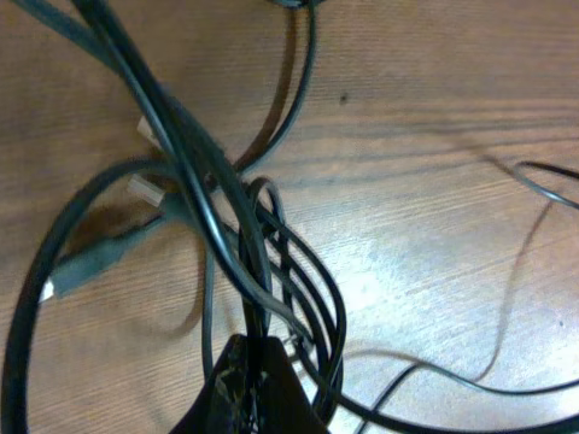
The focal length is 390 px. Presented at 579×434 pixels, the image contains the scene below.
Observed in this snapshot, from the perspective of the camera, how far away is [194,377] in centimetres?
16.6

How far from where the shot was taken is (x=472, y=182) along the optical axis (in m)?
0.23

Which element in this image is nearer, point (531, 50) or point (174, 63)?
point (174, 63)

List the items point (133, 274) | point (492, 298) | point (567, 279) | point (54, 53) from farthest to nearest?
point (567, 279)
point (492, 298)
point (133, 274)
point (54, 53)

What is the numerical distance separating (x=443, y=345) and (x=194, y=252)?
0.576 ft

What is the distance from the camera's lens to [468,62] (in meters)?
0.21

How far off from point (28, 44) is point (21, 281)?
0.08 m

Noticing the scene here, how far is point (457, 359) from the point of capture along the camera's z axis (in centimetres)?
25.9

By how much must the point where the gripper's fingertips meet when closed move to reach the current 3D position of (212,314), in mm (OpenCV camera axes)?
(-25, 7, 70)

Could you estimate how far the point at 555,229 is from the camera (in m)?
0.29

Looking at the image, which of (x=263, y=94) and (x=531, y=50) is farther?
(x=531, y=50)

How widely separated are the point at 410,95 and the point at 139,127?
5.19 inches

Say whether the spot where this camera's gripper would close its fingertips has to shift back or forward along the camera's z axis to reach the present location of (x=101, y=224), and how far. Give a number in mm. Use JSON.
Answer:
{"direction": "forward", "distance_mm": 41}

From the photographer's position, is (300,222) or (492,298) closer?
(300,222)

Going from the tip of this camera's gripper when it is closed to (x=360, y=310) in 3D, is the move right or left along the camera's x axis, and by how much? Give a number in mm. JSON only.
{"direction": "right", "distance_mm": 44}

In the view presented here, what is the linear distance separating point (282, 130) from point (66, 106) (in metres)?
0.08

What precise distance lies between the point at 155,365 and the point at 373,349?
0.390 ft

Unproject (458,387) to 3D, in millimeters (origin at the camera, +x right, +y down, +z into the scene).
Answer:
(112, 113, 266)

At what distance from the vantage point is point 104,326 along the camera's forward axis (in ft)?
0.47

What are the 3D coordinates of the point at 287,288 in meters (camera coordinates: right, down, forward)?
(-0.001, 0.029, 0.157)

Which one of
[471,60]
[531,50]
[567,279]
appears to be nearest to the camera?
[471,60]

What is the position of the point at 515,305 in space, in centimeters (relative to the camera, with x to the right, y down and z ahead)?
(15.7, 6.2, 28.1)

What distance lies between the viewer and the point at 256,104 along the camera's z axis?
0.16 metres

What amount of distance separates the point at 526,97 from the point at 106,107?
237 millimetres

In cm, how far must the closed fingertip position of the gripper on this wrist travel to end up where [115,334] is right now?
7.9

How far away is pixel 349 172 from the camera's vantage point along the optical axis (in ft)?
0.61

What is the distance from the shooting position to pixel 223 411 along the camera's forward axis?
6.0cm
